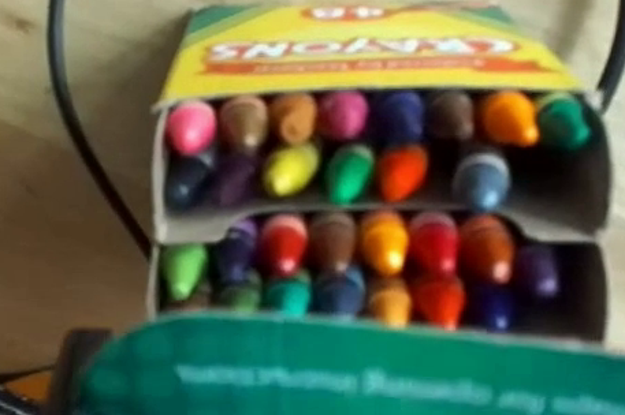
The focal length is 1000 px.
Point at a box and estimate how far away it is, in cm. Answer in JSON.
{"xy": [439, 47], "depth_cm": 19.6}
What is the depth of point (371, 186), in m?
0.16
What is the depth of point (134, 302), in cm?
28.6
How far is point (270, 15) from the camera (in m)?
0.23
